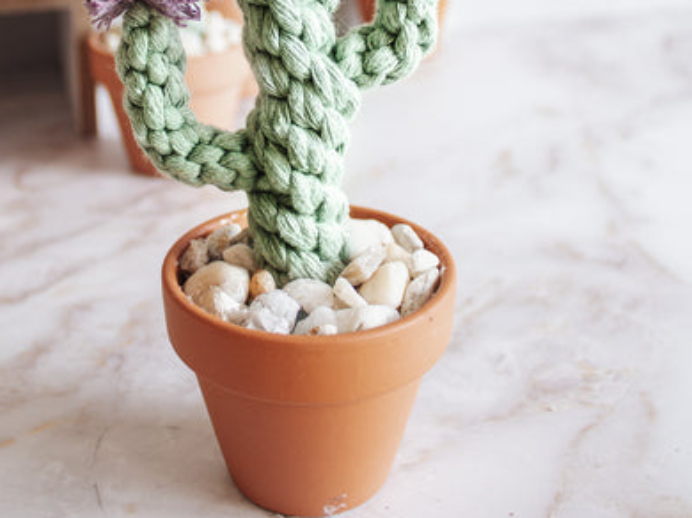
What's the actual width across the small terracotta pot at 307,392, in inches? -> 3.0 in
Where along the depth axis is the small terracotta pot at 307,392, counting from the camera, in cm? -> 41.5 cm
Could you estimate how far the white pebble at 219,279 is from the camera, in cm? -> 44.3 cm
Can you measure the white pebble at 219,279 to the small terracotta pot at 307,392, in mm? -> 43 mm
